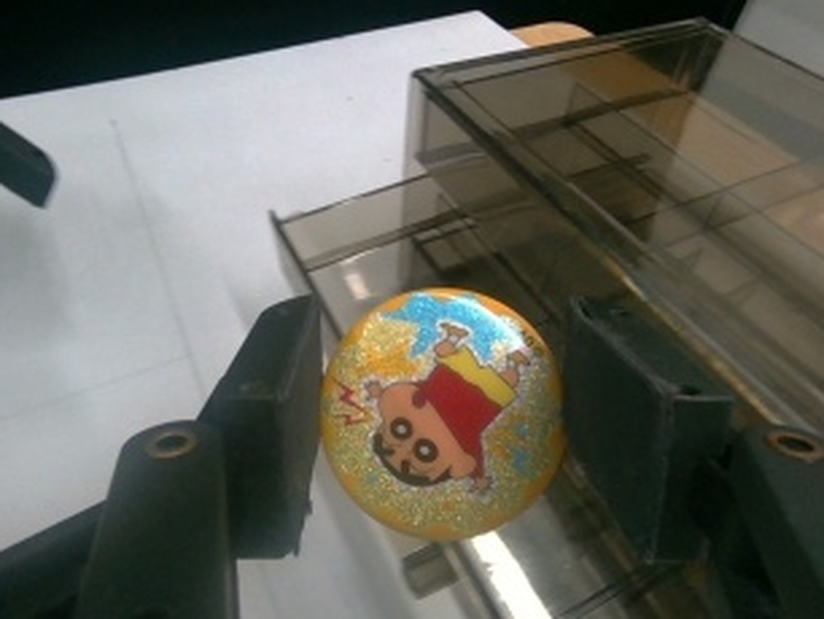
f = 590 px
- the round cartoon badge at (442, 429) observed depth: 8.4 centimeters
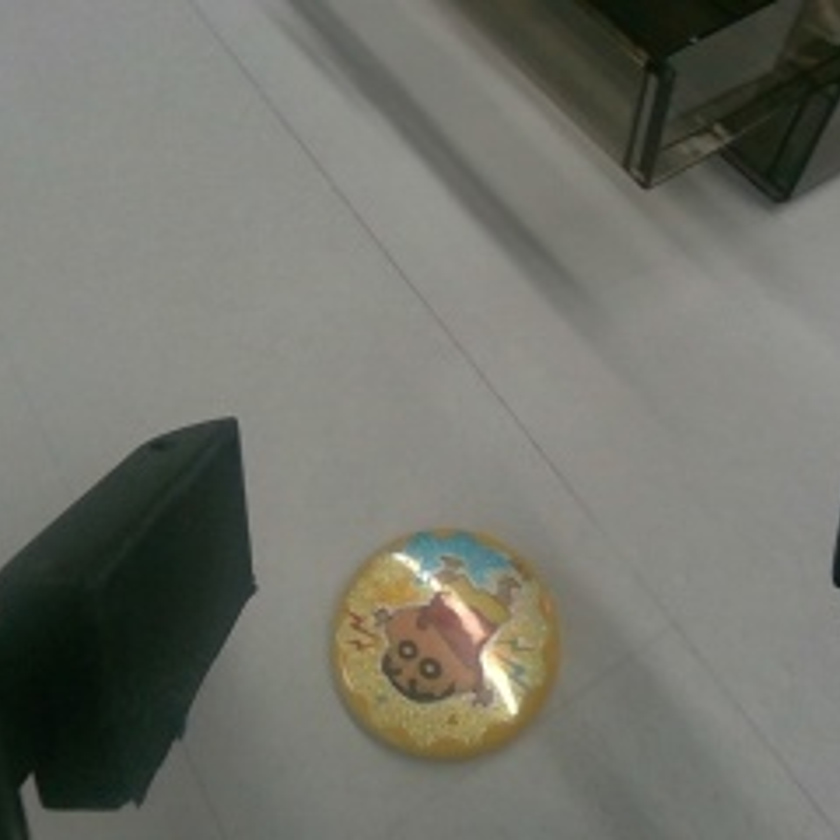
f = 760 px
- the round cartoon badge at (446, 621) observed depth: 14.8 centimeters
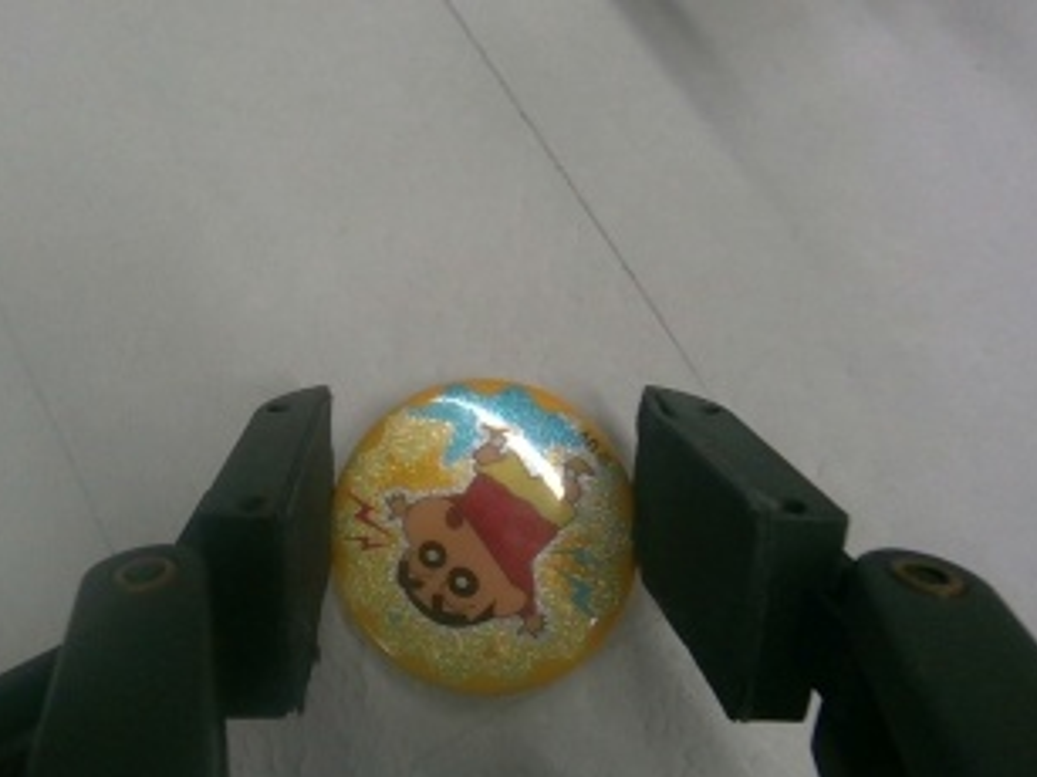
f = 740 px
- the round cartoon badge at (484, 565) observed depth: 8.5 centimeters
